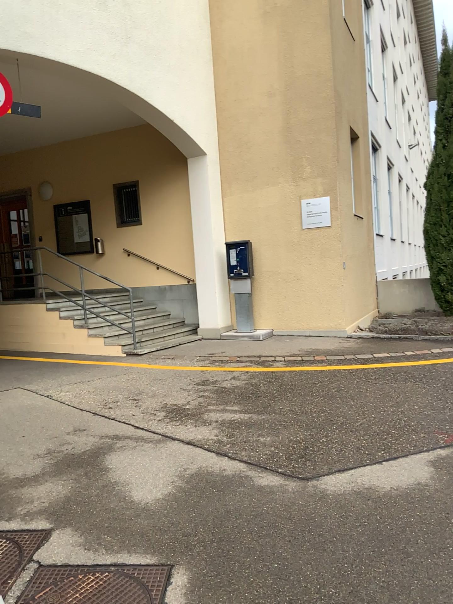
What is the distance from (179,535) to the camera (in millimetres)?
2750

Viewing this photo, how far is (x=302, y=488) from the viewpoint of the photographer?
3252mm

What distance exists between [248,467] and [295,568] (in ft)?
3.93

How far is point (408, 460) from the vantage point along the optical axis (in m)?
3.60

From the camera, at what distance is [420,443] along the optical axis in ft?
12.6

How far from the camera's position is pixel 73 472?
3.64 meters

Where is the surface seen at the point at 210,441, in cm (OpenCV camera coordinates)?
(-13, 119, 410)

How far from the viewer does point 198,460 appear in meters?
3.75

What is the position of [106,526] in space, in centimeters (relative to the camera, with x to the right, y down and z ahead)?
(-69, 133, 289)

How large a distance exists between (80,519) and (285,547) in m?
1.24

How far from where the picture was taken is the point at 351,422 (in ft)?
14.2

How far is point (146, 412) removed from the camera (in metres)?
4.84

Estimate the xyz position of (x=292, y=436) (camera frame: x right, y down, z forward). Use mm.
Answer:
(550, 1158, 4117)

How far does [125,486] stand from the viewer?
11.1ft
